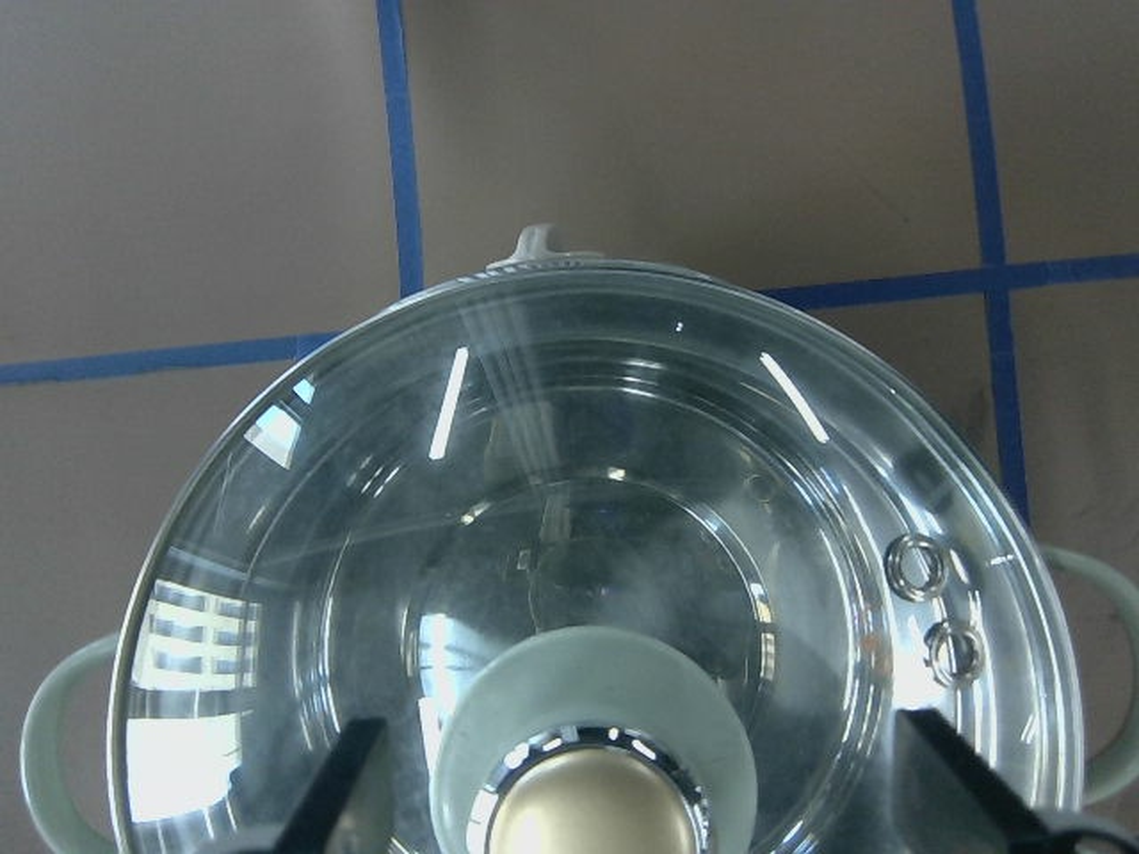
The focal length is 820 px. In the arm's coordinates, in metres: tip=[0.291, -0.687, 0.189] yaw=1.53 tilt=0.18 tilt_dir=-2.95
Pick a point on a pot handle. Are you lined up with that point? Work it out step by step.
Pot handle: pixel (61, 826)
Going straight down, the gripper lands at: (635, 730)
Offset right in the picture ≈ -0.156 m
Offset up in the picture ≈ -0.043 m
Picture right, in the arm's axes = (cos(yaw), sin(yaw)) = (cos(1.53), sin(1.53)) = (0.041, 0.999)
Picture up, in the arm's axes = (-sin(yaw), cos(yaw)) = (-0.999, 0.041)
Move = offset right × picture right + offset up × picture up = -0.156 × (0.041, 0.999) + (-0.043) × (-0.999, 0.041) = (0.037, -0.158) m
Target = tip + move = (0.291, -0.687) + (0.037, -0.158) = (0.328, -0.845) m
Distance to move = √(0.037² + (-0.158)²) = 0.162 m
Lined up (within 0.02 m)? 0.162 ≥ 0.02, so no
